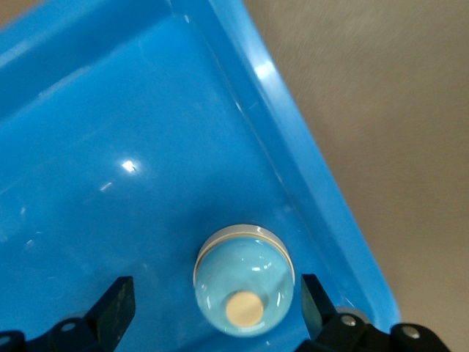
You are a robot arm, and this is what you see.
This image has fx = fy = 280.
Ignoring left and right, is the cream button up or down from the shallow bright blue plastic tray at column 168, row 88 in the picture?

down

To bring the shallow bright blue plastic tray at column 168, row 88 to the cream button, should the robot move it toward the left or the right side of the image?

right

